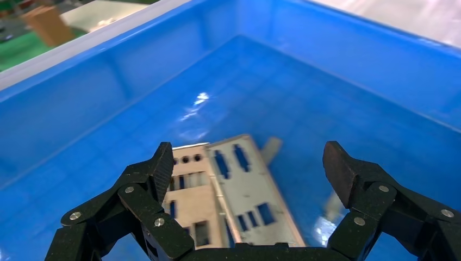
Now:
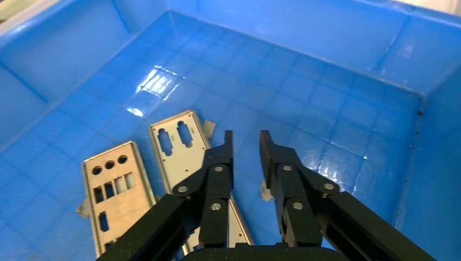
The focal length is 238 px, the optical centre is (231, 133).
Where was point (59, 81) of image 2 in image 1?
[143, 81]
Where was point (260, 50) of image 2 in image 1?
[322, 79]
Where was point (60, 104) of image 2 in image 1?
[138, 101]
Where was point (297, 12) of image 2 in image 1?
[365, 49]
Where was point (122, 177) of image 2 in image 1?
[195, 173]
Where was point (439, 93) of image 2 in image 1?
out of view
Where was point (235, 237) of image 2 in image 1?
hidden
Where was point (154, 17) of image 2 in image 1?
[225, 38]
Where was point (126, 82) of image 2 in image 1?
[198, 91]
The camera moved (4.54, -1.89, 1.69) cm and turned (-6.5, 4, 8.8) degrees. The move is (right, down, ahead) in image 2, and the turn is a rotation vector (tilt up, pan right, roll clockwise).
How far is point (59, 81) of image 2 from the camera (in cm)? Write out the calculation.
In image 1: (143, 81)
Lens distortion: small
With the camera's turn undone = (143, 81) rotated by (6.5, -4, -8.8) degrees = (111, 66)
Disparity in x = 111 − 59 = 52 px
Pixels from centre = 111 − 231 = -120 px
Depth = (focal length × move right − pixels from centre × move ahead) / disparity = (238 × 4.54 − (-120) × 1.69) / 52 = (1080.52 − (-202.8)) / 52 = 1283.32 / 52 = 24.7 cm
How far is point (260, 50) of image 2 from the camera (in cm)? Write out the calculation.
In image 1: (322, 79)
Lens distortion: small
With the camera's turn undone = (322, 79) rotated by (6.5, -4, -8.8) degrees = (295, 39)
Disparity in x = 295 − 260 = 35 px
Pixels from centre = 295 − 231 = 64 px
Depth = (focal length × move right − pixels from centre × move ahead) / disparity = (238 × 4.54 − 64 × 1.69) / 35 = (1080.52 − 108.16) / 35 = 972.36 / 35 = 27.8 cm
